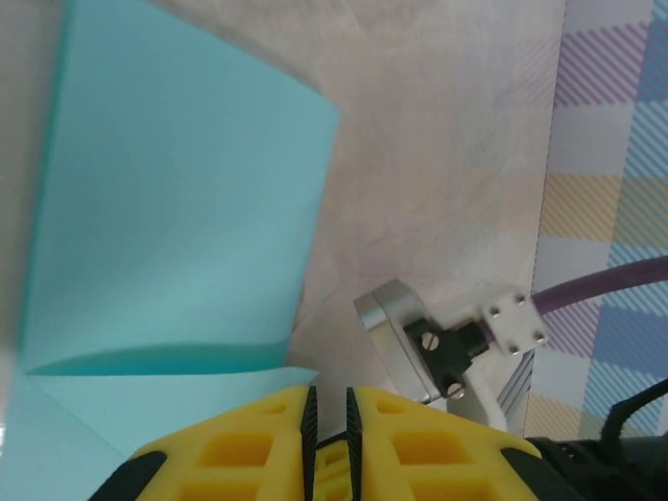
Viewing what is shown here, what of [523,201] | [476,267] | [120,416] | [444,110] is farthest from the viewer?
[523,201]

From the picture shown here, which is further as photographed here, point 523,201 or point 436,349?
point 523,201

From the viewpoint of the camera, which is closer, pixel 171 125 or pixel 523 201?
pixel 171 125

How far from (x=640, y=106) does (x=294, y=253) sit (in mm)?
519

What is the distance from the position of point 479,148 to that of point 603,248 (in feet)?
1.113

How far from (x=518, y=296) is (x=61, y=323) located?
0.134 meters

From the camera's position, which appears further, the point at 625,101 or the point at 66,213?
the point at 625,101

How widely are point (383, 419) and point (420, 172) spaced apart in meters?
0.198

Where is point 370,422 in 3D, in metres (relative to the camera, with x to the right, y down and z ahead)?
(0.007, 0.029, 0.071)

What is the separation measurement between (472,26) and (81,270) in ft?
0.915

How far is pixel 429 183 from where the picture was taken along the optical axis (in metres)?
0.260

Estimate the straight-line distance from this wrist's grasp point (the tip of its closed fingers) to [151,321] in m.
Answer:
0.067

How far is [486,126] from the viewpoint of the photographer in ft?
1.063

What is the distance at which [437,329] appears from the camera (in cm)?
13.8

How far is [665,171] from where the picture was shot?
480 mm

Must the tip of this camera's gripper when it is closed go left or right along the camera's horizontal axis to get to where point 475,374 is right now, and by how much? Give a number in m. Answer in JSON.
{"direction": "right", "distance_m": 0.049}

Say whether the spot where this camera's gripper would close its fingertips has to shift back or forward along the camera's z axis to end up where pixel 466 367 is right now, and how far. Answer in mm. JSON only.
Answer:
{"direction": "forward", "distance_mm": 43}

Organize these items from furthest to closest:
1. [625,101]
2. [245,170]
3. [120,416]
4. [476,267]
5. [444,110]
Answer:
[625,101], [476,267], [444,110], [245,170], [120,416]

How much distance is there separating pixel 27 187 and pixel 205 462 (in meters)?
0.078

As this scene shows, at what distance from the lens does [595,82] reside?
0.499 metres

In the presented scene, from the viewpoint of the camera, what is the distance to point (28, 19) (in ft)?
0.299

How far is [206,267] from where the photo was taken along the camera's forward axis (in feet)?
0.457

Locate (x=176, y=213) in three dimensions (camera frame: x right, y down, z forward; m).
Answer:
(-0.047, -0.012, 0.128)

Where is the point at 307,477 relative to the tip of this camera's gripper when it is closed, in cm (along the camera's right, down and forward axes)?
(-0.5, 0.9, -1.3)

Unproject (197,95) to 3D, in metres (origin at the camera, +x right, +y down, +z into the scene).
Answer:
(-0.040, -0.049, 0.126)

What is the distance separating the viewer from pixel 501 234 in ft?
1.307

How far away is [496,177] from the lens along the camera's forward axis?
14.18 inches
